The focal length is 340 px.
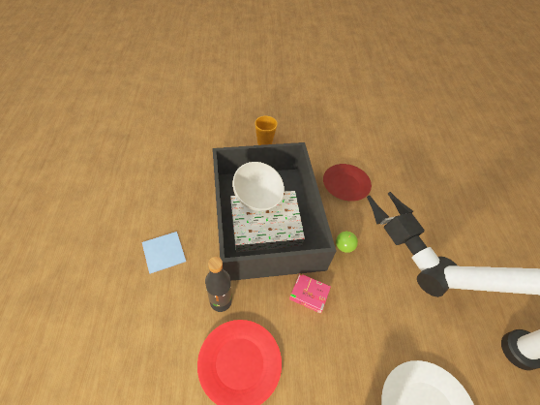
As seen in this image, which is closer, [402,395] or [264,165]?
[402,395]

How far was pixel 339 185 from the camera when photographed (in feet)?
3.83

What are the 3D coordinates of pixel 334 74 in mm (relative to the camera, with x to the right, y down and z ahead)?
(290, -580, 1558)

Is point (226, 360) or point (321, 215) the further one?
point (321, 215)

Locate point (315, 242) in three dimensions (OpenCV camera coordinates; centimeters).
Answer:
(13.8, 12.1, 103.2)

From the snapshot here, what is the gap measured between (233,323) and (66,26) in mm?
1703

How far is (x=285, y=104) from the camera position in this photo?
55.62 inches

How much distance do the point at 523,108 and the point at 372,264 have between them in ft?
3.55

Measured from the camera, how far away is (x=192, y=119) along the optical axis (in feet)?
4.34

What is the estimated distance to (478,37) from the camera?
5.987ft

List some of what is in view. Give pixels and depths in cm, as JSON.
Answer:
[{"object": "box", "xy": [310, 293], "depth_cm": 91.1}, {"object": "bottle", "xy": [218, 286], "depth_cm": 76.8}, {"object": "tile", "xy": [164, 252], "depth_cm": 97.6}, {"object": "cup", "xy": [265, 125], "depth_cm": 124.8}]

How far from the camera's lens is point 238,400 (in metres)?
0.77

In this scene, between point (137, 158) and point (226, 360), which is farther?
point (137, 158)

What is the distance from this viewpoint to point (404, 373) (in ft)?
2.71

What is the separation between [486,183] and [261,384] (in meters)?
1.01

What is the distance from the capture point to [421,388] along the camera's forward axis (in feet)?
2.68

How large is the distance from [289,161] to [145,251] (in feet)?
1.79

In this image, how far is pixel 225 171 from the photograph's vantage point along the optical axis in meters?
1.15
